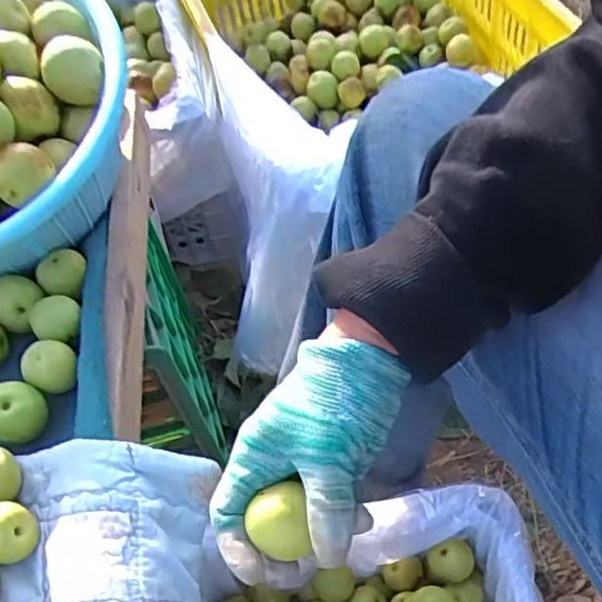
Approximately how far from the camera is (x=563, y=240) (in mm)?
332

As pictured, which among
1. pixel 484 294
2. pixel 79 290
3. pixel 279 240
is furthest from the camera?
pixel 279 240

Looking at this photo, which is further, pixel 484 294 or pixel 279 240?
pixel 279 240

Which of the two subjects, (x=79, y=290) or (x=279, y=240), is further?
(x=279, y=240)

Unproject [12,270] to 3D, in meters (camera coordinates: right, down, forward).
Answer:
(-0.203, -0.014, 0.508)

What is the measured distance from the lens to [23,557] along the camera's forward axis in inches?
15.04

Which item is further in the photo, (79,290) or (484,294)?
(79,290)

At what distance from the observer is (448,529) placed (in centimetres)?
49.2

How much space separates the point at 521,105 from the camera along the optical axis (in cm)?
33.4

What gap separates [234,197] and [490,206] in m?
0.613

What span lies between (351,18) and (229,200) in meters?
0.319

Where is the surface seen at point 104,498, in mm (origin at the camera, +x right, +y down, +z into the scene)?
(-114, 117, 379)

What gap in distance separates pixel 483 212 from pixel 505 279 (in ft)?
0.118

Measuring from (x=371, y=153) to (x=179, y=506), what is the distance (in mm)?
252

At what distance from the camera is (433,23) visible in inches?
39.19

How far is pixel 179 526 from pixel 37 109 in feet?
0.963

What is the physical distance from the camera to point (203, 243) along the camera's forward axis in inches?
38.98

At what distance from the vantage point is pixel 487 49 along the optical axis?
3.075ft

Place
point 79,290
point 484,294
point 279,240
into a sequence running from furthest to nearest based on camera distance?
1. point 279,240
2. point 79,290
3. point 484,294

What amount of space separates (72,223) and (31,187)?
0.049 meters

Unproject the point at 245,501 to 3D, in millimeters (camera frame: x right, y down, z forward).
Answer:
(-28, 105, 329)

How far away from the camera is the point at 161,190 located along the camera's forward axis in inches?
34.41

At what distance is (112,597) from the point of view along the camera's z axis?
34.5 cm
